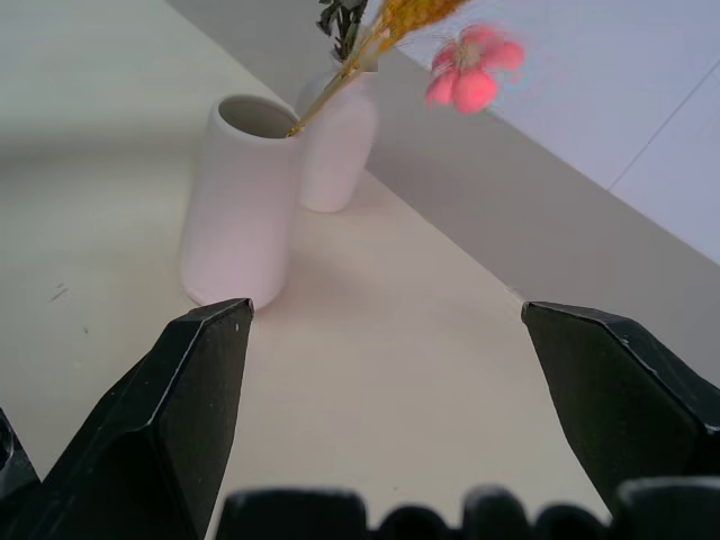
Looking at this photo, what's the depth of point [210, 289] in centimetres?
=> About 31 cm
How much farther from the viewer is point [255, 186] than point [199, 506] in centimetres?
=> About 19 cm
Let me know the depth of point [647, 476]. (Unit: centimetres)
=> About 7 cm
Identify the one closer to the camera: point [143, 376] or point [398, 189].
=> Point [143, 376]
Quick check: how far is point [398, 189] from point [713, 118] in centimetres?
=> About 44 cm
